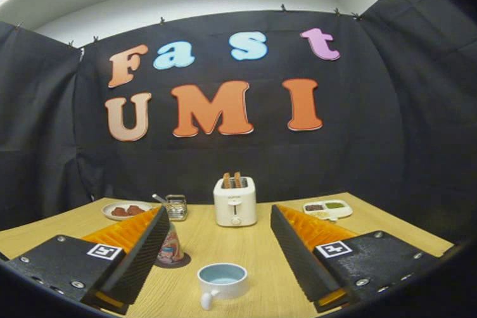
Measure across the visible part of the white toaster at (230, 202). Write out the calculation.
Actual span ≈ 13.1 cm
Opposite edges: (214, 204), (255, 200)
Apparent span = sqrt((255 - 214)^2 + (204 - 200)^2) = 41 px
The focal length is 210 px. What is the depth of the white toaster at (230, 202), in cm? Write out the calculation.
Distance = focal length * actual span / apparent span = 210 * 13.1 / 41 = 67.1 cm
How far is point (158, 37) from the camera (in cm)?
119.1
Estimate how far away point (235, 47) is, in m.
1.035
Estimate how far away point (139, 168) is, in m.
1.166
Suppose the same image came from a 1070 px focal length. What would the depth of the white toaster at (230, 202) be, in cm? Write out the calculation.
Distance = focal length * actual span / apparent span = 1070 * 13.1 / 41 = 341.9 cm
